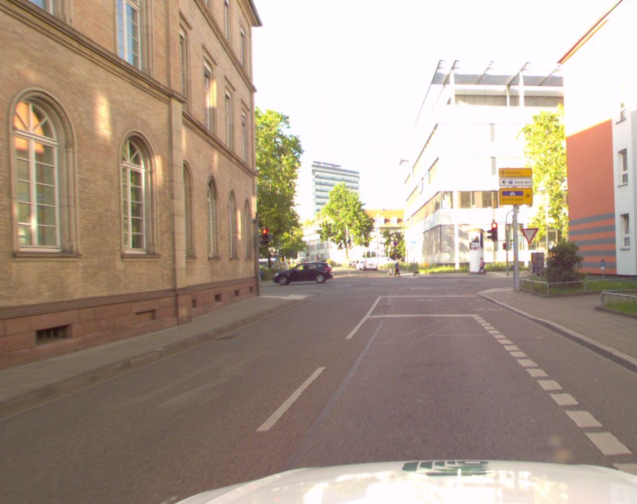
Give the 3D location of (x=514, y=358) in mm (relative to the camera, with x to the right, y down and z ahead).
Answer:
(3049, 1633, 7673)

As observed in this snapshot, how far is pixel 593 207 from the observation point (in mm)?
23615

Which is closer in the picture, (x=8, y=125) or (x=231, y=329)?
(x=8, y=125)

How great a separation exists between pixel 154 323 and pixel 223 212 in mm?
8256

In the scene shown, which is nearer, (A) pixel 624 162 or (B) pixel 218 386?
(B) pixel 218 386

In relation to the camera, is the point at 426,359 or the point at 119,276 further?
the point at 119,276

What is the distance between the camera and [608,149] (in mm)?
21956

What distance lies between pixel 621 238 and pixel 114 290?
19514mm

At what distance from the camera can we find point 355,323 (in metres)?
13.5

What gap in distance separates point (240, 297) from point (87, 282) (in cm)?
1169

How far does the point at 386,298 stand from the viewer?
22.0m

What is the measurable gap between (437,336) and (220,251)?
11.8 metres

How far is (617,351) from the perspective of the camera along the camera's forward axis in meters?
7.35

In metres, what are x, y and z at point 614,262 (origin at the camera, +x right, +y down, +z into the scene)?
(13.43, 0.43, 21.61)

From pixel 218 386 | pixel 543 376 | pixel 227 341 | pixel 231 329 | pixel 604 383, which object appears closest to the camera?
pixel 604 383

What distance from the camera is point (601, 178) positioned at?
2274 cm

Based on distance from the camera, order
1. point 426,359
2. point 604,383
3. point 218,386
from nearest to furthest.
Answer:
point 604,383 → point 218,386 → point 426,359

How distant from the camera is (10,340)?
9.63m

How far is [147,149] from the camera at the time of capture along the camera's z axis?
45.6 feet

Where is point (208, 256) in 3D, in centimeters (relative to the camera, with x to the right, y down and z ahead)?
(-343, 15, 1902)

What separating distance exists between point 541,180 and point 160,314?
35.2m

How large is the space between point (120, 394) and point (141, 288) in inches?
238

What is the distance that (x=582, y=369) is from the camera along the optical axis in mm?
6652
